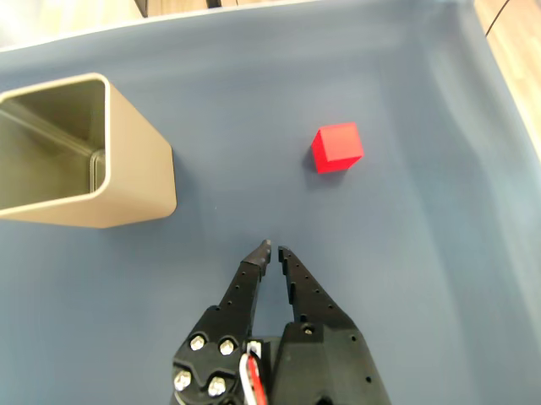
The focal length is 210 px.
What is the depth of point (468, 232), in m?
0.172
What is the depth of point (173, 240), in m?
0.174
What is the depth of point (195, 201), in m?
0.180
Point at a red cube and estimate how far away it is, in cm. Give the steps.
Pixel: (338, 146)
Opposite edges: (313, 153), (360, 141)
Size in the image = sqrt((360 - 313)^2 + (153 - 141)^2) = 49 px
Physical size ≈ 3.7 cm
Depth = focal length * physical size / size in the image = 210 * 3.7 / 49 = 15.9 cm
